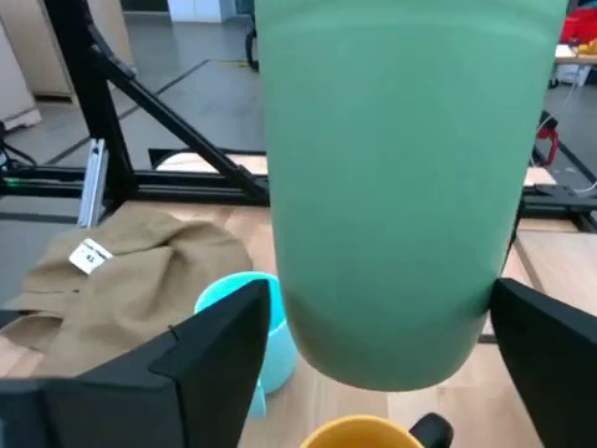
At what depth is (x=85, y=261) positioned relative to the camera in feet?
1.727

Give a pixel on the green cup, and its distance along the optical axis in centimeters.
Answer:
(406, 187), 7.3 centimeters

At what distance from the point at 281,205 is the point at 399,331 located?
0.127 feet

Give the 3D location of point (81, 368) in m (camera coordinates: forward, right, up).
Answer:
(0.414, -0.212, -0.143)

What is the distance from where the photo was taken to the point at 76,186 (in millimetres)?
709

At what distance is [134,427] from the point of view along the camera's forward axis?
51mm

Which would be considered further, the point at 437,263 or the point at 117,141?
the point at 117,141

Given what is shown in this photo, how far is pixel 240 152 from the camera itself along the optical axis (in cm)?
79.4

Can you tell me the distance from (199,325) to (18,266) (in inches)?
89.40

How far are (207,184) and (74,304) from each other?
281 mm

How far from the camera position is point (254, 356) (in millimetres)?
93

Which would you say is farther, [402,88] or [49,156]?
[49,156]

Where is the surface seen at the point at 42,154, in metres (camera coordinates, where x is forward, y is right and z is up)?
(2.909, -1.737, 0.473)

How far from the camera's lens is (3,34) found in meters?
3.099

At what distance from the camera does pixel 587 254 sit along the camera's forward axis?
0.298 meters

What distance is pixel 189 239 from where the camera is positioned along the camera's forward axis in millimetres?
548

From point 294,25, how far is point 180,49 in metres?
5.243

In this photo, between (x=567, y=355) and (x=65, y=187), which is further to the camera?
(x=65, y=187)
